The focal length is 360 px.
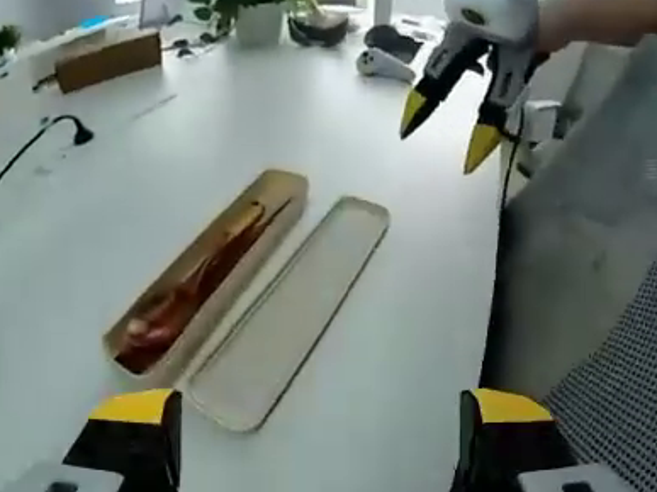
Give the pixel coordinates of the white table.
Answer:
[24, 277]

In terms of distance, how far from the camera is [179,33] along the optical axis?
804 mm

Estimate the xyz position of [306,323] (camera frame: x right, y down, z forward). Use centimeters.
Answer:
(-1.6, 5.5, 25.2)

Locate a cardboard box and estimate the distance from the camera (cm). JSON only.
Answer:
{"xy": [111, 60], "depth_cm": 71.8}

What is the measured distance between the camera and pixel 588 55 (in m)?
1.045

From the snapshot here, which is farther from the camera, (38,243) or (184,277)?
(38,243)

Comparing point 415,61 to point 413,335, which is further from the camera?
point 415,61

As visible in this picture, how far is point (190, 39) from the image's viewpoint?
78.6 cm

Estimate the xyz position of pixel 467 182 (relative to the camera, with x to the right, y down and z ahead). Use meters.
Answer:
(0.163, -0.074, 0.396)

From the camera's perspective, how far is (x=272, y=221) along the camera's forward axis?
1.017 feet

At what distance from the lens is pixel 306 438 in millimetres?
190

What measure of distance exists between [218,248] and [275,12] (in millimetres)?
864

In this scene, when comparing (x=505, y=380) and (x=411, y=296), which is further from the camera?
(x=411, y=296)

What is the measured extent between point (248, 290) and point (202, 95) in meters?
0.474

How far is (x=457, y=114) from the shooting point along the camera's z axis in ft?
1.807

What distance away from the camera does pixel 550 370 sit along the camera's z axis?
0.191 meters

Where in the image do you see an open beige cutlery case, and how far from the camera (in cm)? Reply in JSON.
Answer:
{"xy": [206, 277], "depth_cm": 26.1}

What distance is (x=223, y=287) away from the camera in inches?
10.04

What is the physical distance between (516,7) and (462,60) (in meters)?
0.089

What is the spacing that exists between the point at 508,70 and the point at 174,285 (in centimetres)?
32.8
